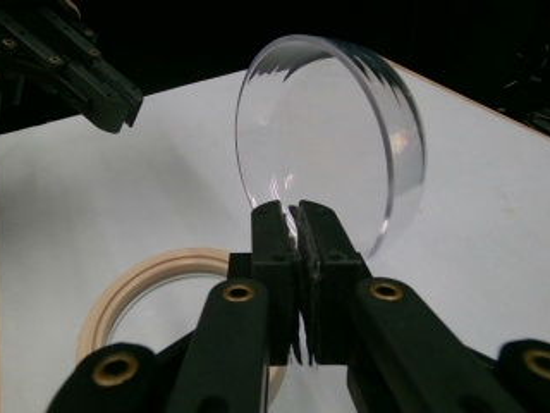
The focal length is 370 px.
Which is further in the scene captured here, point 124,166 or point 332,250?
point 124,166

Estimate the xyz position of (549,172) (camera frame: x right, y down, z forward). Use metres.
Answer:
(0.250, -0.031, 0.349)

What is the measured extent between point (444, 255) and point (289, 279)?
24.0cm

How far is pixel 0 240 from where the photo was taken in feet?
0.974

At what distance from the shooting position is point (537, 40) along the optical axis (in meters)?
1.562

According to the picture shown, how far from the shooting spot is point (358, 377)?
0.069 meters

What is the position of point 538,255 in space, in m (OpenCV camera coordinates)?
(0.194, 0.036, 0.281)

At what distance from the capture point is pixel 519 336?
23.6 cm

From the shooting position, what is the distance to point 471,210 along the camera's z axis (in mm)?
315

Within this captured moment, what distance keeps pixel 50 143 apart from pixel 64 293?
0.212m

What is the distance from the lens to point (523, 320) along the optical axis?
24.3 cm

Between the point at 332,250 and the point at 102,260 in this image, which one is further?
the point at 102,260

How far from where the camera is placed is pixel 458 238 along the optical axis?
0.294 meters

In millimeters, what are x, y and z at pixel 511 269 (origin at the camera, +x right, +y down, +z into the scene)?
(168, 45, 272)

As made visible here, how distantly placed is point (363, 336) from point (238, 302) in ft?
0.073

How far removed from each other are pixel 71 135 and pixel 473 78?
1517 mm

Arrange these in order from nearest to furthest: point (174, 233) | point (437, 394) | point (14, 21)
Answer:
point (437, 394) < point (14, 21) < point (174, 233)

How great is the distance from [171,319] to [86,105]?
143 mm

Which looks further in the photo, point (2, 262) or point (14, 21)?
point (2, 262)

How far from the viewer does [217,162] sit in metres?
0.372

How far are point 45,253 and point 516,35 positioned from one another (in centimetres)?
173.9

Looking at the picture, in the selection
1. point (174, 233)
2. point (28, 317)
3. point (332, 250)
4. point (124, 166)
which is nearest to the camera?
point (332, 250)

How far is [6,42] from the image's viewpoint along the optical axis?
0.619ft
